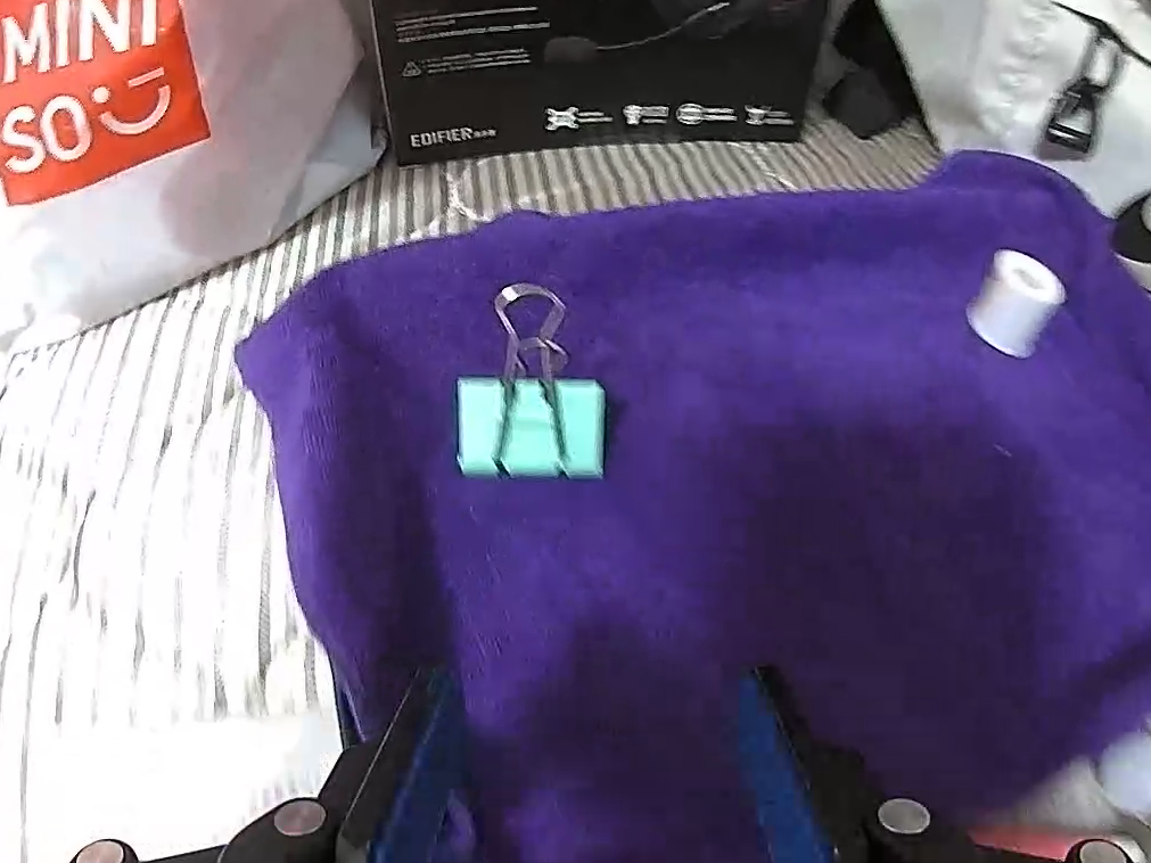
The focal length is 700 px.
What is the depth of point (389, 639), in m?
0.162
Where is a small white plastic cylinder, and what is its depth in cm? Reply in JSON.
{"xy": [1019, 297], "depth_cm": 22.4}
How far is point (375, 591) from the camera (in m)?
0.165
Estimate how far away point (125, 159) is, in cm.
17.8
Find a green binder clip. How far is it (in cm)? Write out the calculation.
Pixel: (526, 426)
Endpoints: (460, 380), (590, 380)
Size in pixels = 590 - 460 = 130 px
Physical size ≈ 3.8 cm
Distance = focal length · physical size / size in pixels = 700 · 3.8 / 130 = 20.5 cm
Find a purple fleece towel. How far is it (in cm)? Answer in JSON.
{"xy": [987, 559], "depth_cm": 19.7}
